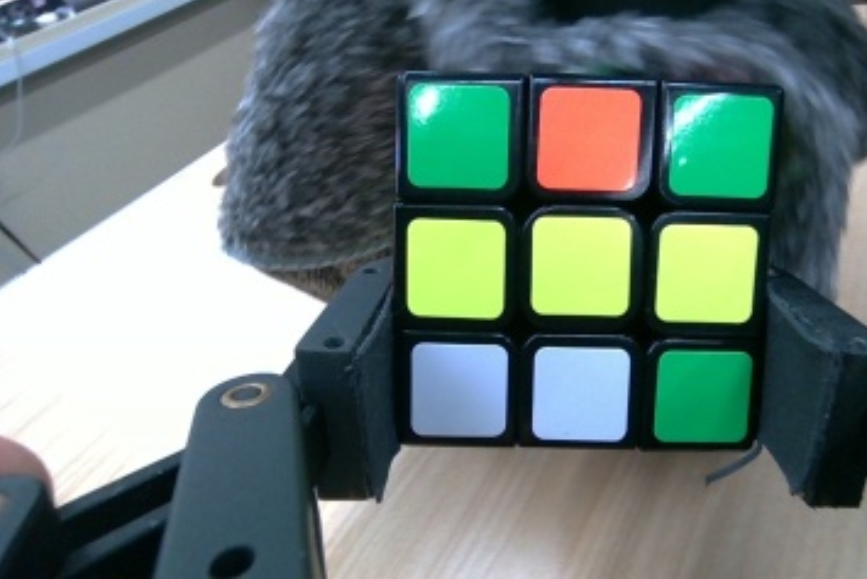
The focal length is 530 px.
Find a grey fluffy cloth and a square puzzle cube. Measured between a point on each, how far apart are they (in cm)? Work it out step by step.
Grey fluffy cloth: pixel (308, 191), depth ≈ 12.7 cm
Square puzzle cube: pixel (582, 208), depth ≈ 8.3 cm
Offset in the image plane ≈ 6.1 cm
Depth offset = 12.7 − 8.3 = 4.4 cm
Straight-line distance = √(offset in the image plane² + depth offset²) = √(6.1² + 4.4²) = 7.5 cm
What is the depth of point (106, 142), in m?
1.303
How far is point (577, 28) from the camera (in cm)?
8.0
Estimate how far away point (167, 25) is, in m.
1.376
